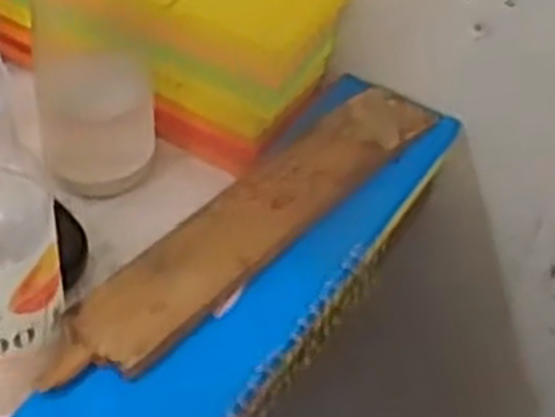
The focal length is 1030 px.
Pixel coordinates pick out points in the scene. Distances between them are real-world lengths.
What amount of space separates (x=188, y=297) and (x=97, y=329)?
45 mm

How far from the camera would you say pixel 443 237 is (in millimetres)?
659

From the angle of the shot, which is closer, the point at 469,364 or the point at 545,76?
the point at 545,76

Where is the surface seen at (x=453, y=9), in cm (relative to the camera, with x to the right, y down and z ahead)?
(9.5, -10.8, 55.9)

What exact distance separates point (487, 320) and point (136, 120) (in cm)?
26.7

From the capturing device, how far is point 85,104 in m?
0.566

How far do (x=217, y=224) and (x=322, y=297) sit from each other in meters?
0.064

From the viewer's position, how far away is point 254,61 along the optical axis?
54.6 centimetres

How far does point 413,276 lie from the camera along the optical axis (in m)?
0.695

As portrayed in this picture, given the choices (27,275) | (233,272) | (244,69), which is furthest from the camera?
(244,69)

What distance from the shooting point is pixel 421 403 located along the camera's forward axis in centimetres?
76.7

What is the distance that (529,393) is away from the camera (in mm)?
695

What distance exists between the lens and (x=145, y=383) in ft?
1.519

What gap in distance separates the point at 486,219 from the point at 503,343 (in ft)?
0.322

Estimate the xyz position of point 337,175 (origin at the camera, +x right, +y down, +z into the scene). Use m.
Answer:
(0.031, -0.018, 0.538)

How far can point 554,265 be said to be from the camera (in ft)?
2.037

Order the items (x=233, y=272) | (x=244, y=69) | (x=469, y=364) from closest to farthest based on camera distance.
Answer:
(x=233, y=272) → (x=244, y=69) → (x=469, y=364)

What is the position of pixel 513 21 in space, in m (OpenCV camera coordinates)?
(0.124, -0.098, 0.543)

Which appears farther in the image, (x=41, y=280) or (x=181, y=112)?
(x=181, y=112)

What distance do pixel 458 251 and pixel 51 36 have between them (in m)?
0.287

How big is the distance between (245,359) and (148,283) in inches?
2.27

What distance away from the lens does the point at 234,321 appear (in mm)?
488

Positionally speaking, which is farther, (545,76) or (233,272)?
(545,76)
